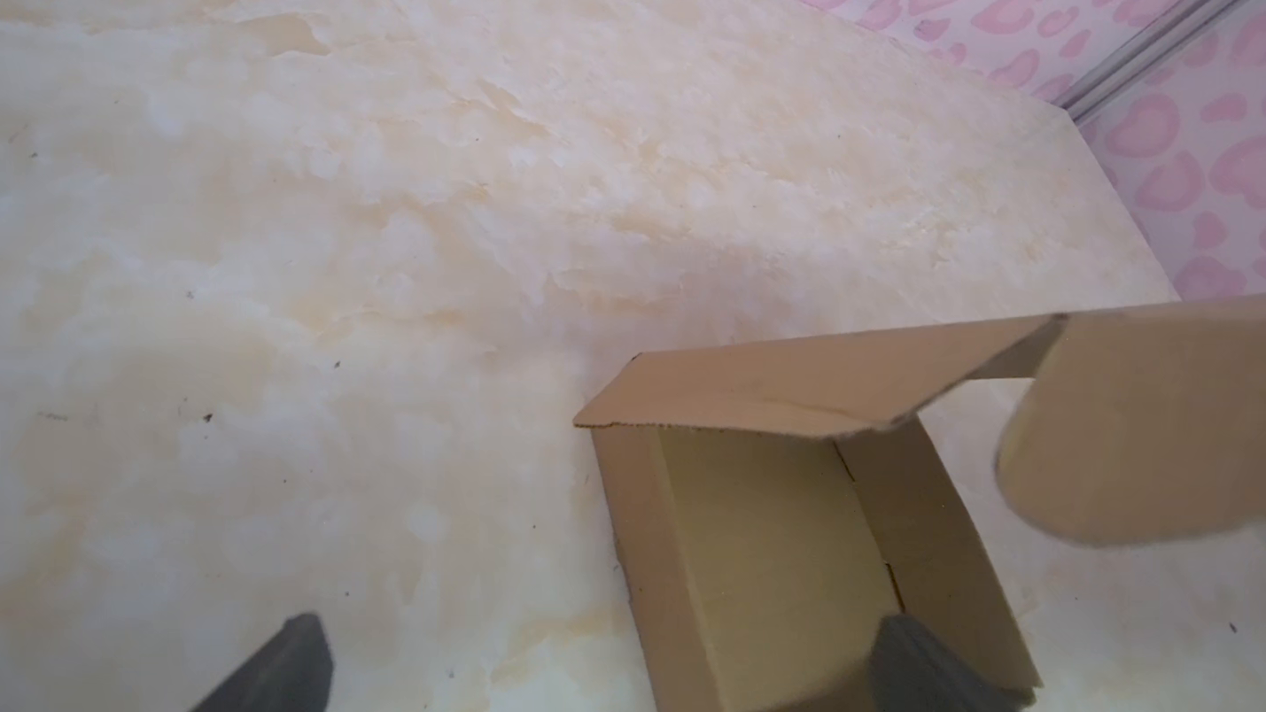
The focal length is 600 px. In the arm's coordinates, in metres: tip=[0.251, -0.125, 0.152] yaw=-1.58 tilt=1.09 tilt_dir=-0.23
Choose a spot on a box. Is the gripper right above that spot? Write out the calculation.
Box: at (795, 474)
Spot straight below the gripper: (426, 694)
Error right in the picture ≈ 0.176 m
Error up in the picture ≈ 0.094 m
Picture right, in the arm's axes = (cos(yaw), sin(yaw)) = (cos(-1.58), sin(-1.58)) = (-0.009, -1.000)
Picture up, in the arm's axes = (-sin(yaw), cos(yaw)) = (1.000, -0.009)
Move = error right × picture right + error up × picture up = 0.176 × (-0.009, -1.000) + 0.094 × (1.000, -0.009) = (0.092, -0.177) m
Target = tip + move = (0.251, -0.125) + (0.092, -0.177) = (0.343, -0.302) m
Distance to move = √(0.092² + (-0.177)²) = 0.199 m
Lined up (within 0.02 m)? 0.199 ≥ 0.02, so no
